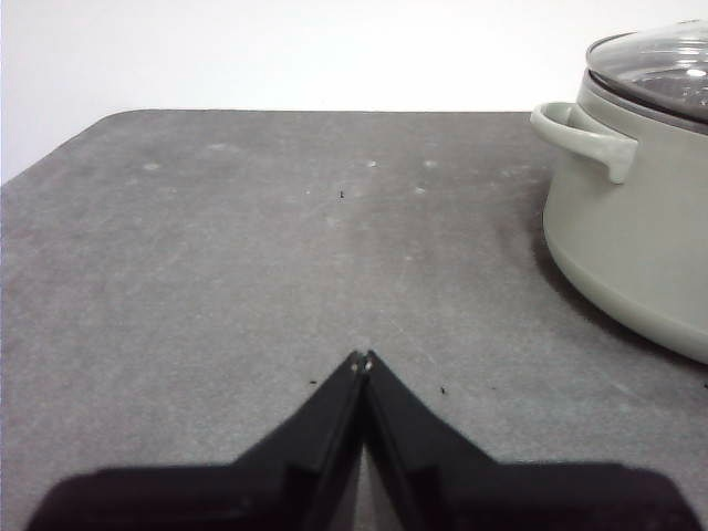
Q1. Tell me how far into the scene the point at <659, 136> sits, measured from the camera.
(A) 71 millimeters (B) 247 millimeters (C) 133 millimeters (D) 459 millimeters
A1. B

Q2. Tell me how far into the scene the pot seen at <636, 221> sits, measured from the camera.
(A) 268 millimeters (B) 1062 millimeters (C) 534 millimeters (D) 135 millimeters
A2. A

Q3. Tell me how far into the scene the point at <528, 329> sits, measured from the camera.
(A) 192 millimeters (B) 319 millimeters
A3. B

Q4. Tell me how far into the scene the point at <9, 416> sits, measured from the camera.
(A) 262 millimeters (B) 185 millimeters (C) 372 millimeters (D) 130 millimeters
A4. A

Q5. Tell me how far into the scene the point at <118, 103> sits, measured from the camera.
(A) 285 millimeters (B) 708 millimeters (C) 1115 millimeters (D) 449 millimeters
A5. B

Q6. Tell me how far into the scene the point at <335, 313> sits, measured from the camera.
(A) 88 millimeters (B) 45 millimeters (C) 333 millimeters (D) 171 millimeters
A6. C

